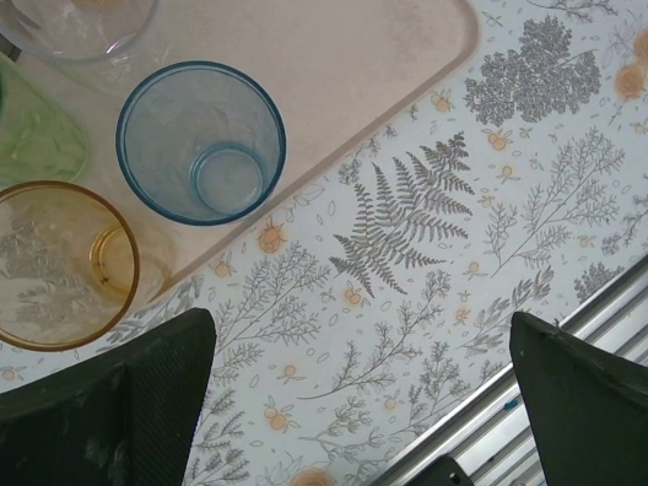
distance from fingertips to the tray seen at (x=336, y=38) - 12.3 in
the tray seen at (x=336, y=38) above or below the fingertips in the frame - above
